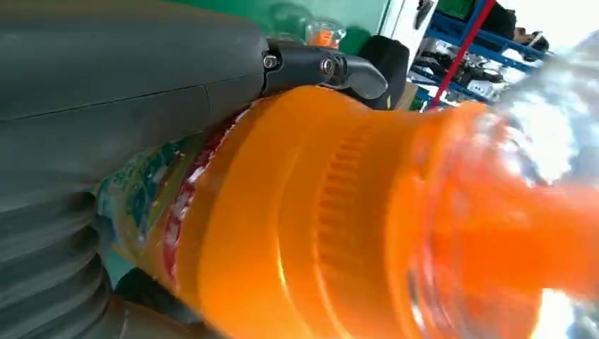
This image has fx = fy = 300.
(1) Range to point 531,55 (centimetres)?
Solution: 252.3 centimetres
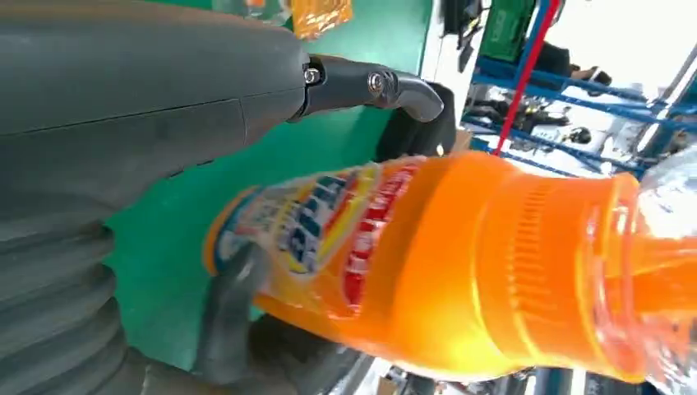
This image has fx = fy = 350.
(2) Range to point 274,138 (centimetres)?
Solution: 46.2 centimetres
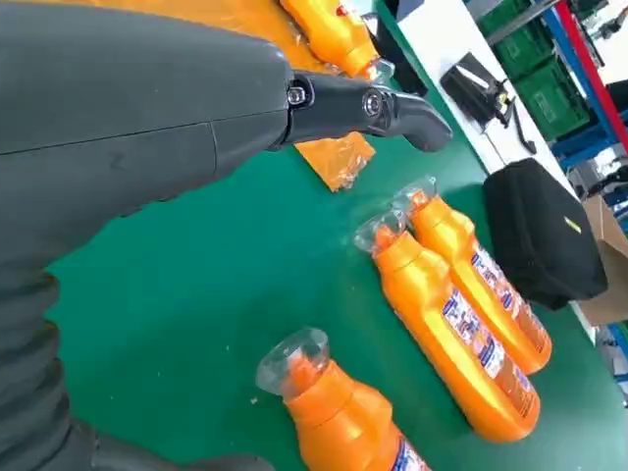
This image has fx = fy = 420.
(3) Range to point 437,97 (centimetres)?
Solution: 79.1 centimetres
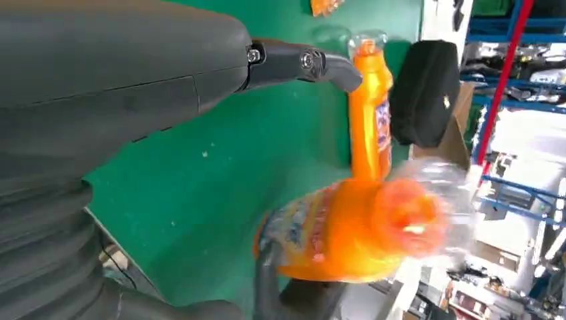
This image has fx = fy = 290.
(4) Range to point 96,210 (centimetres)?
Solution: 25.0 centimetres
